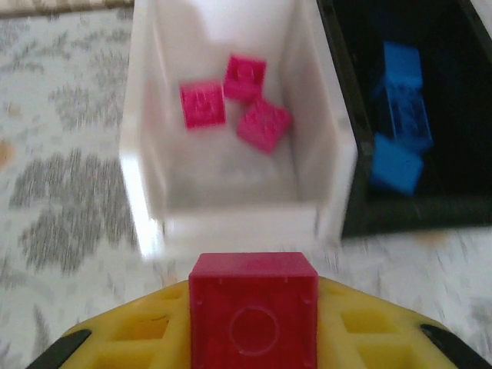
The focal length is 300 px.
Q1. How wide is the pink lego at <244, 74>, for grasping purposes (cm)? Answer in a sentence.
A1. The span of the pink lego at <244, 74> from edge to edge is 3.1 centimeters.

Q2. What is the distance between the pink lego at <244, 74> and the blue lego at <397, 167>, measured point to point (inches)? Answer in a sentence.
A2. The real-world distance between the pink lego at <244, 74> and the blue lego at <397, 167> is approximately 5.3 inches.

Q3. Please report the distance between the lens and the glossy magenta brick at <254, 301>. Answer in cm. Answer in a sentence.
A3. The glossy magenta brick at <254, 301> has a depth from the camera of 6.9 centimeters.

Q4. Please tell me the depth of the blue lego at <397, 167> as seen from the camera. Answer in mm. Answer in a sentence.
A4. Relative to the camera, the blue lego at <397, 167> sits at a depth of 208 millimeters.

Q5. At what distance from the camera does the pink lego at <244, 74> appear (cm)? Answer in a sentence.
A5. From the lens, the pink lego at <244, 74> is about 24.0 centimeters away.

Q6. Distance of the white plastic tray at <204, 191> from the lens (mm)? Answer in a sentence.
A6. The camera is separated from the white plastic tray at <204, 191> by 223 millimeters.

